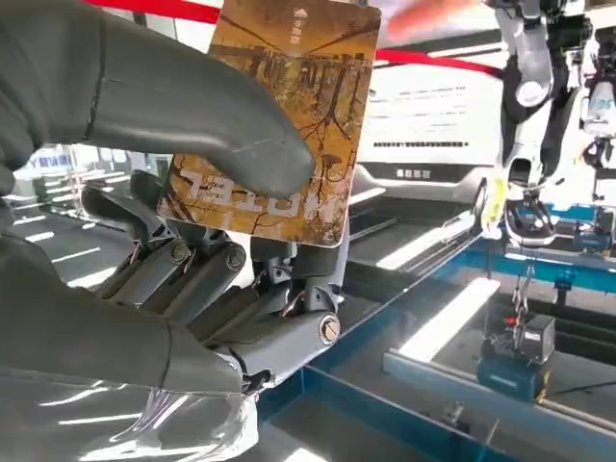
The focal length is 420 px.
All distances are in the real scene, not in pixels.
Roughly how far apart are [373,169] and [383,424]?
4.981 meters

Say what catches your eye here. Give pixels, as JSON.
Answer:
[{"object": "card", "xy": [326, 120]}]

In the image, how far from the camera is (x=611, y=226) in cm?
362.8

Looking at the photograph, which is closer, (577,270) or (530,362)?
(530,362)

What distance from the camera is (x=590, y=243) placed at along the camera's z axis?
12.293 feet

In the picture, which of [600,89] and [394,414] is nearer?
[394,414]

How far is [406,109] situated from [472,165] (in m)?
1.280

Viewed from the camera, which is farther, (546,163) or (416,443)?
(416,443)

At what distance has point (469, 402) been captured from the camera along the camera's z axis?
2.199 metres

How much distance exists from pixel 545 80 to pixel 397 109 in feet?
16.625

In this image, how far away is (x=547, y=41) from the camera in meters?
1.424

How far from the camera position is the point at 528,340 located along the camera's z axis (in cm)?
190.8

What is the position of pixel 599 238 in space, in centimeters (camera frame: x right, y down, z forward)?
(257.2, 6.5, 369.7)

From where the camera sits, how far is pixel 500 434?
6.920ft

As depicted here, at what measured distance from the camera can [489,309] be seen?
3255 millimetres

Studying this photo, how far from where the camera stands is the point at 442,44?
556.4cm

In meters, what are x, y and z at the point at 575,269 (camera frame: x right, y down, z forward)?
(2.379, 0.349, 3.725)

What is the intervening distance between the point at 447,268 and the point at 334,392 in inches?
76.91
